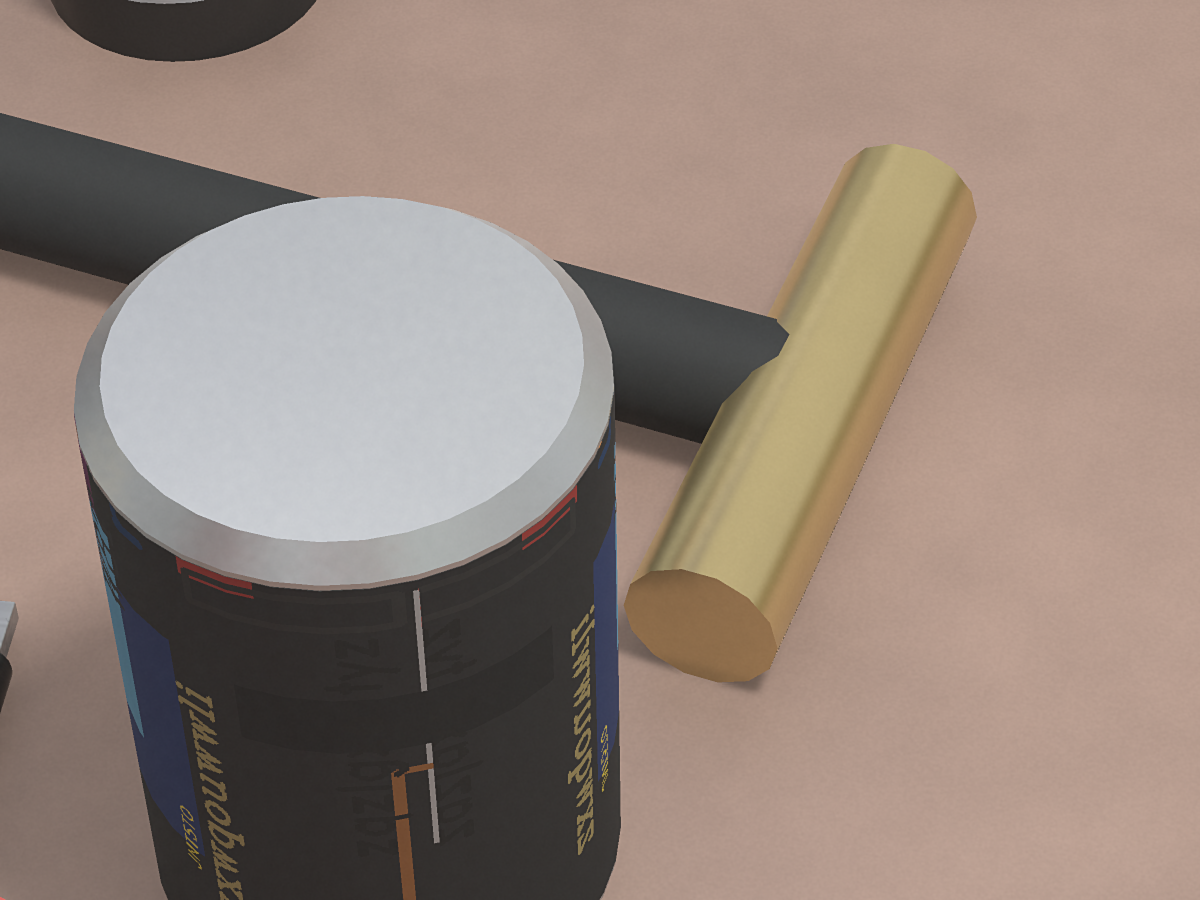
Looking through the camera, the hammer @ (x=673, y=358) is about 22.6 inches away.
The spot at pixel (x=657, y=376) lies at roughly 22.6 inches from the camera.
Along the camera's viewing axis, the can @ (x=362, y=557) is 16.9 inches out.
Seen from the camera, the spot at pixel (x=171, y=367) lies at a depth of 17.8 inches.
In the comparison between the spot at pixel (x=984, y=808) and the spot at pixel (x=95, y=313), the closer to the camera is the spot at pixel (x=984, y=808).
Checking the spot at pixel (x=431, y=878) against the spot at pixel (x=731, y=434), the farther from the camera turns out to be the spot at pixel (x=731, y=434).
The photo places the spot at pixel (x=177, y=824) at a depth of 19.3 inches.
